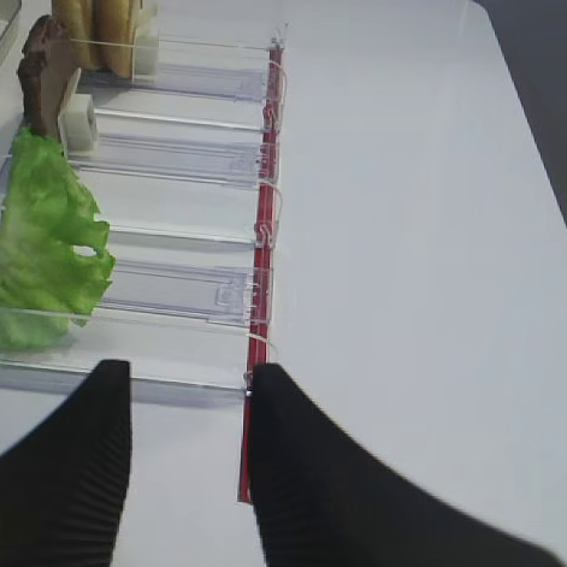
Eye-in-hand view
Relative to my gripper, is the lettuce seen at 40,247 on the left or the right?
Left
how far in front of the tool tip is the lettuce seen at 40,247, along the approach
7.0 inches
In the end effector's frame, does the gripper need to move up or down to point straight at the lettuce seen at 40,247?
Down
